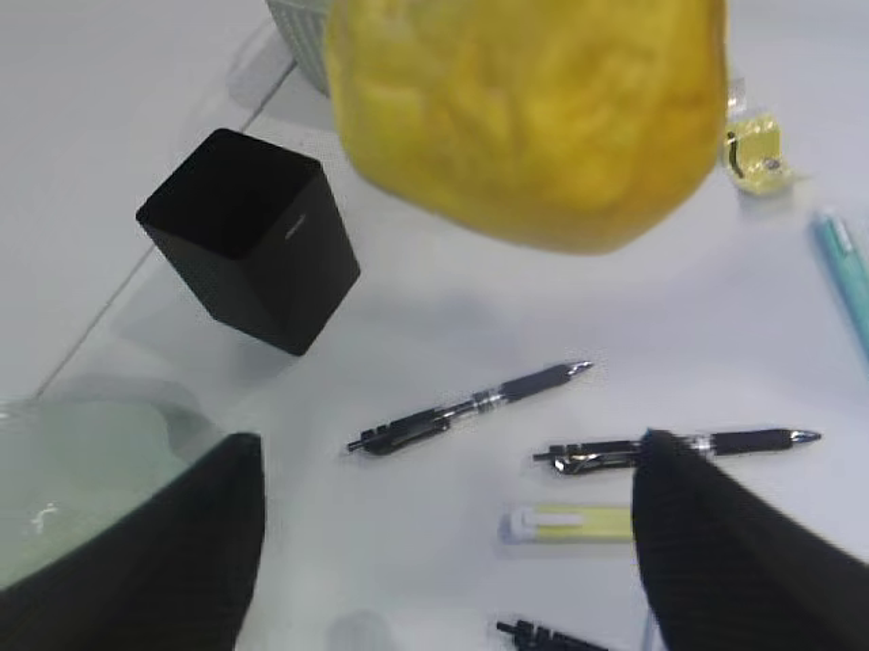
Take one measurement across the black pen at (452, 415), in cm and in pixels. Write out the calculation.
Physical size: about 14.2 cm
Endpoints: (351, 451), (587, 369)
Size in the image = sqrt((587 - 351)^2 + (451 - 369)^2) = 250 px
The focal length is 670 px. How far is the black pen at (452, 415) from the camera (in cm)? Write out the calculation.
Distance from the camera = focal length * physical size / size in the image = 670 * 14.2 / 250 = 38.1 cm
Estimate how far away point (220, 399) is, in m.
0.403
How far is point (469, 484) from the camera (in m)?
0.358
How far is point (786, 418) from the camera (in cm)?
35.8
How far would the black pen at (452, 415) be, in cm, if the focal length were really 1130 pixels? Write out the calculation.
Distance from the camera = focal length * physical size / size in the image = 1130 * 14.2 / 250 = 64.2 cm
